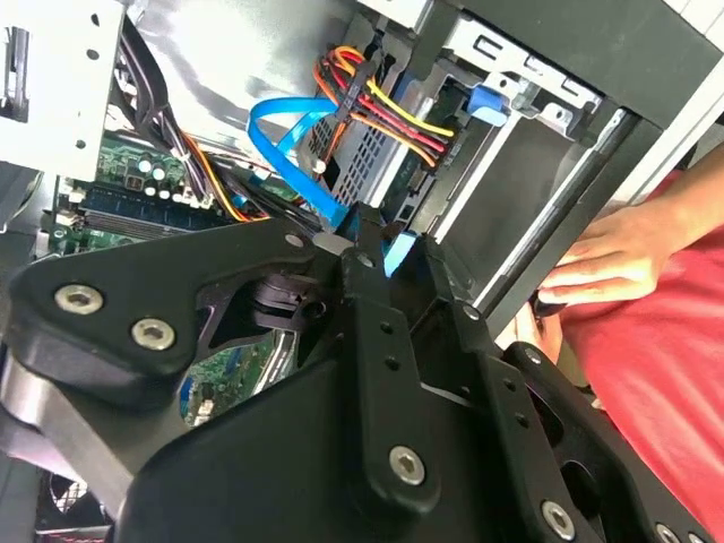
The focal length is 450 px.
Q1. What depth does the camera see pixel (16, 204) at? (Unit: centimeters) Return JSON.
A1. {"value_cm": 28.4}

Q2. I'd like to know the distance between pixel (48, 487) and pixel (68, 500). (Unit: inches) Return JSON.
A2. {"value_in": 0.7}

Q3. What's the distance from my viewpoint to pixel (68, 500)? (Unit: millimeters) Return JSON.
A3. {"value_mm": 315}

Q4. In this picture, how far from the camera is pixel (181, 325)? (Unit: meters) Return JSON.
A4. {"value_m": 0.071}

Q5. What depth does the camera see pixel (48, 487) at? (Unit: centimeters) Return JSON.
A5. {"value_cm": 31.8}

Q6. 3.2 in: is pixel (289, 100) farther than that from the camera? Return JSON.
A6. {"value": true}

